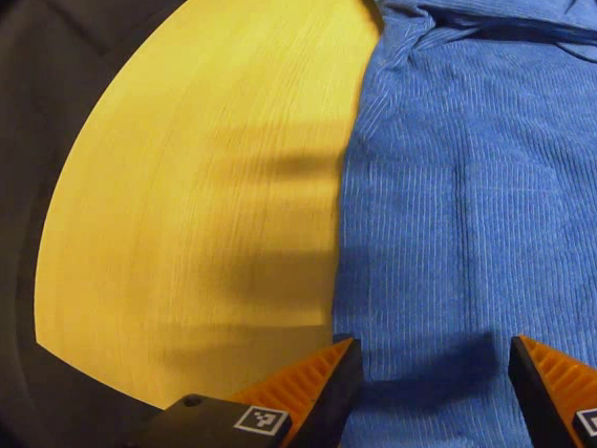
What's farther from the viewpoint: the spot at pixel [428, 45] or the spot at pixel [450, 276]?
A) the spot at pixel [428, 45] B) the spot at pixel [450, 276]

A) the spot at pixel [428, 45]

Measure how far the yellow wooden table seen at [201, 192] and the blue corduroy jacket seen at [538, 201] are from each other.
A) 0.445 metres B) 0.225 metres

B) 0.225 metres

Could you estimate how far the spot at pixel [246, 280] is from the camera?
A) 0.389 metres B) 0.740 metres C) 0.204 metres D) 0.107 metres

C) 0.204 metres

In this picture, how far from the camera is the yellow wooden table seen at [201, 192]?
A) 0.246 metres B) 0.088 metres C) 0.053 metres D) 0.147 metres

A) 0.246 metres

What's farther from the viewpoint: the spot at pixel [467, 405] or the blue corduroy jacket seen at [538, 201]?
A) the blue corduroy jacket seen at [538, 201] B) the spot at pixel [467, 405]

A) the blue corduroy jacket seen at [538, 201]

